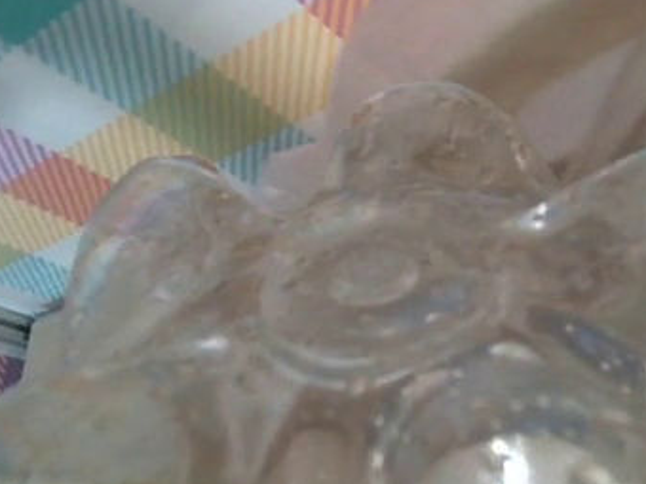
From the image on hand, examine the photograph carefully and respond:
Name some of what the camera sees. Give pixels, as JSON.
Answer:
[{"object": "clear crushed bottle", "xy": [415, 409]}]

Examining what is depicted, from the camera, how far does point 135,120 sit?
22.90 inches

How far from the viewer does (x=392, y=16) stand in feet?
0.582

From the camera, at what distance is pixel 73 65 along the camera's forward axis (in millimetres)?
528

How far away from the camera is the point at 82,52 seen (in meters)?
0.516

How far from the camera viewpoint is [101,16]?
1.596 feet

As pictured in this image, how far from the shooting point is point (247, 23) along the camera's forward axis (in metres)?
0.489

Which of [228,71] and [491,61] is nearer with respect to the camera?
[491,61]

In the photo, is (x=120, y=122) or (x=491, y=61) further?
(x=120, y=122)

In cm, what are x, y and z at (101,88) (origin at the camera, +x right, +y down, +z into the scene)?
(-15.6, -11.0, 55.0)

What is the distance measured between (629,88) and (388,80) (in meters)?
0.059

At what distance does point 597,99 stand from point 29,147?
20.71 inches

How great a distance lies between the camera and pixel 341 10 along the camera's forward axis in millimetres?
475

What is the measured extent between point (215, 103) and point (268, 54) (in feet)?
0.226

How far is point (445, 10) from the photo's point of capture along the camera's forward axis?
175mm

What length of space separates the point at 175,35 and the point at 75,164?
0.187 meters

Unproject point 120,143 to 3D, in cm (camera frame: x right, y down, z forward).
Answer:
(-15.8, -7.8, 61.0)
